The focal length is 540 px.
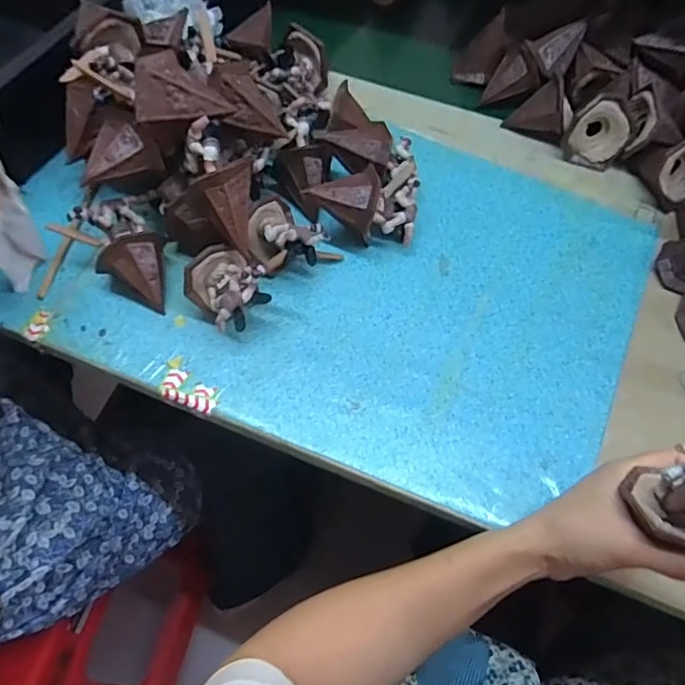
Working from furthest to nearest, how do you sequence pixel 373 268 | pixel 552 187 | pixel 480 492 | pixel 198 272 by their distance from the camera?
pixel 552 187, pixel 373 268, pixel 198 272, pixel 480 492

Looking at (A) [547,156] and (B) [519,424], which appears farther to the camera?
(A) [547,156]

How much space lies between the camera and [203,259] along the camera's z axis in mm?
476

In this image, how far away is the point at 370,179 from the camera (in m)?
0.516

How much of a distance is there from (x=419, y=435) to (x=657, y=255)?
30.6 cm

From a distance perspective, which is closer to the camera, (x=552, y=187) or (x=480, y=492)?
(x=480, y=492)

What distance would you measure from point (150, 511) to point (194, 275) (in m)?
0.304

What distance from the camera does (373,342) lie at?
484 millimetres

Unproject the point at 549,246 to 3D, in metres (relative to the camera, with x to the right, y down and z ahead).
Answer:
(0.202, -0.088, 0.548)

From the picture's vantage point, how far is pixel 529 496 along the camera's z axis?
0.407 metres

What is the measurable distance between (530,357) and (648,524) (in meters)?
0.193

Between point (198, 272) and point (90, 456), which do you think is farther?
point (90, 456)

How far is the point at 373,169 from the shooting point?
519mm

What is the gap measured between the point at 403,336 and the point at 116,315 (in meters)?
0.261

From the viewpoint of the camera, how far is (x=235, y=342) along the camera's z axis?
0.481 m

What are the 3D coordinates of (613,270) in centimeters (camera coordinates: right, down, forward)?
(25.7, -6.4, 52.9)

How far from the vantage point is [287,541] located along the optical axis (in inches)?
39.16

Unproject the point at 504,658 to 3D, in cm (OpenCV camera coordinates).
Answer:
(14.2, 27.8, 43.1)

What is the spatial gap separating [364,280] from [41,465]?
38.3 centimetres

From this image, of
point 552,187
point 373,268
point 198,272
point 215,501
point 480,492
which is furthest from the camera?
point 215,501

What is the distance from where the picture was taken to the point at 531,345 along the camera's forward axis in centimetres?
48.4

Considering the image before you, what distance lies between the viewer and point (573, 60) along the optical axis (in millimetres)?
645

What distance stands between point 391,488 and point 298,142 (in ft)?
1.123
